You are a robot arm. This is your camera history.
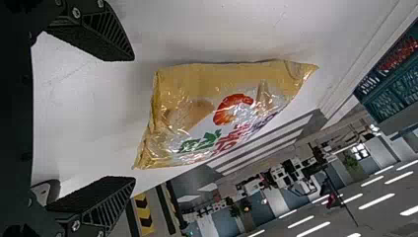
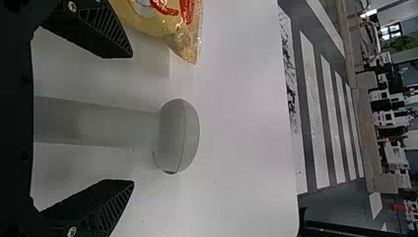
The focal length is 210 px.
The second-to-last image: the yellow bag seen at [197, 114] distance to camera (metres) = 0.2
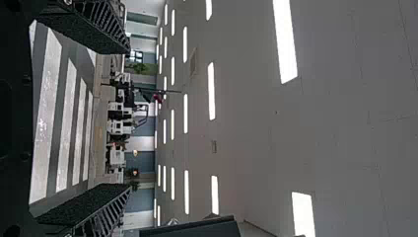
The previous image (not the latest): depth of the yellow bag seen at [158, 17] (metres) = 0.2
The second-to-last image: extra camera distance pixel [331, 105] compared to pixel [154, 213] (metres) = 3.6
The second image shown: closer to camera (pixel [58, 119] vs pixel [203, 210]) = pixel [58, 119]
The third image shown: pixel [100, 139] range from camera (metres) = 6.7
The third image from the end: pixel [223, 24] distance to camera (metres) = 0.2
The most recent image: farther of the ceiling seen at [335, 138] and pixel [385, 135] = ceiling seen at [335, 138]
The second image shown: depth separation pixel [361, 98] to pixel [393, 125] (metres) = 1.2
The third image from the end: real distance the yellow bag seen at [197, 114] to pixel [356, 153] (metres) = 15.1
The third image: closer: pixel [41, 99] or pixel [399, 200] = pixel [399, 200]
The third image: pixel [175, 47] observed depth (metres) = 9.0
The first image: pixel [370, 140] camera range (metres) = 12.3
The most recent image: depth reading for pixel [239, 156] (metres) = 3.4
